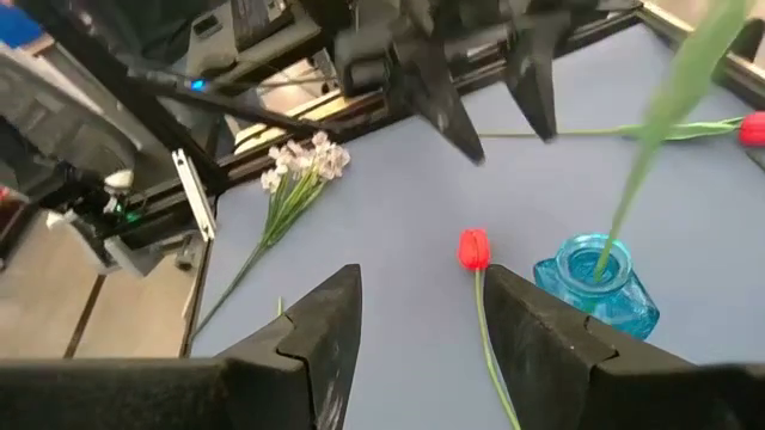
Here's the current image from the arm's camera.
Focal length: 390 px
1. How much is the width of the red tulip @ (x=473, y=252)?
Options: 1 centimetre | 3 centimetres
3 centimetres
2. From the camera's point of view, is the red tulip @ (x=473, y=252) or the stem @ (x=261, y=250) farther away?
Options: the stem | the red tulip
the stem
